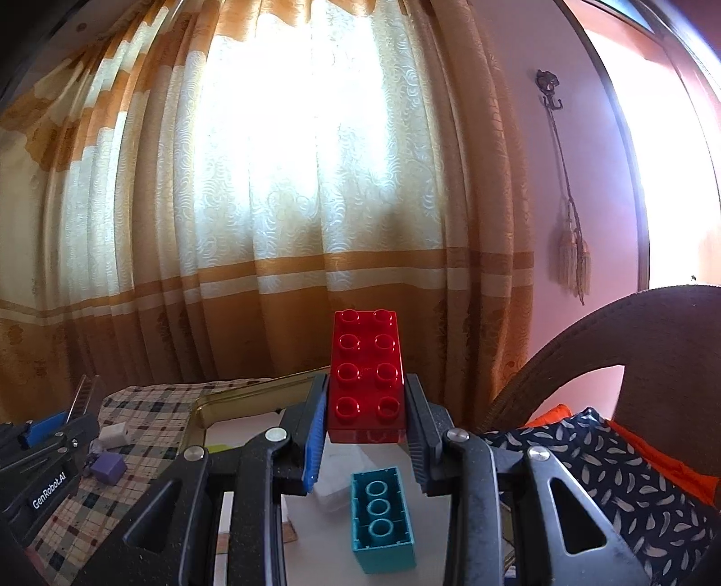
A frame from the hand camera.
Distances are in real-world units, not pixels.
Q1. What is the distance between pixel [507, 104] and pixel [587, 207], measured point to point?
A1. About 12.0 inches.

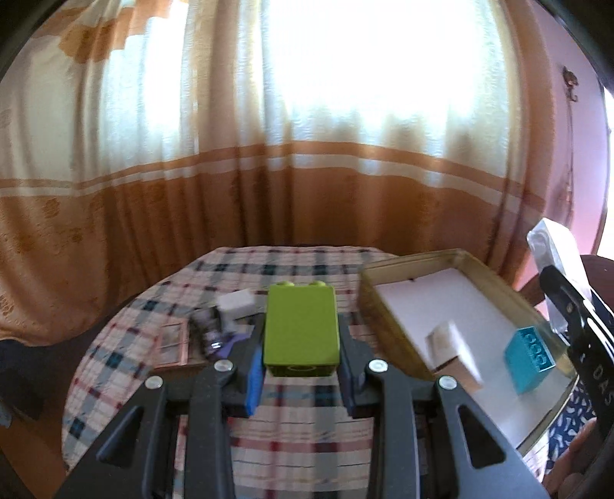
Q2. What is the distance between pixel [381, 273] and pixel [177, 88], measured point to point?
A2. About 29.2 inches.

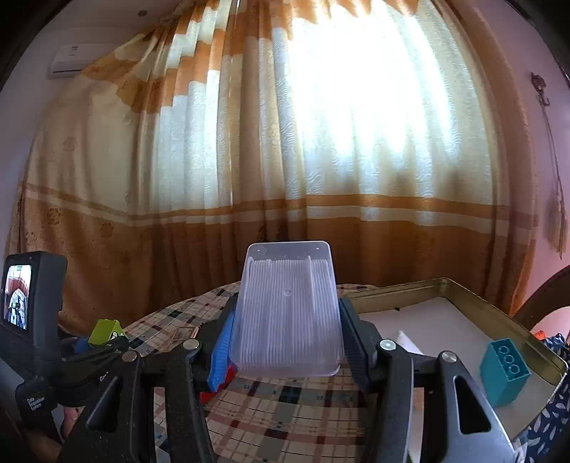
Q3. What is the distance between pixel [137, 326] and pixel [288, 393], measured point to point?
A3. About 11.3 inches.

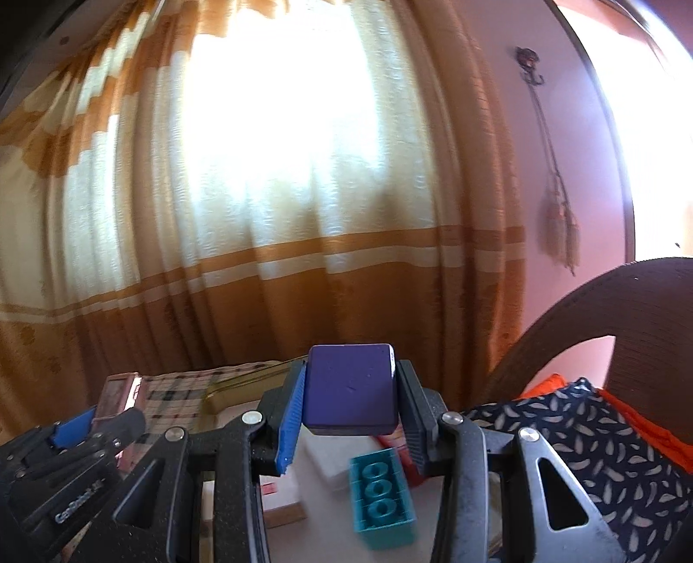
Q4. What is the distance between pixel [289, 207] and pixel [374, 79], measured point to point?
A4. About 13.0 inches.

